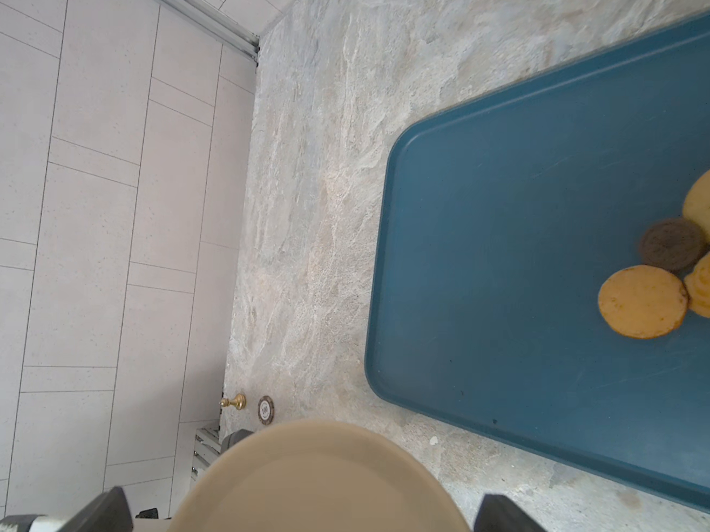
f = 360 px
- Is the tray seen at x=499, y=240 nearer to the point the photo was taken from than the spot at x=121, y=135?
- yep
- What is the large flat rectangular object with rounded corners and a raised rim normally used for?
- Carrying or serving food
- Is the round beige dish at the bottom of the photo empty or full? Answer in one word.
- Empty
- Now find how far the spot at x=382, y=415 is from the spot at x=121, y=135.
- about 58.5 cm
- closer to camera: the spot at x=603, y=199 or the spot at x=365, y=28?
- the spot at x=603, y=199
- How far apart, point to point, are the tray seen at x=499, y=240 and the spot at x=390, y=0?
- about 31.9 cm
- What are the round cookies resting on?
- A blue tray
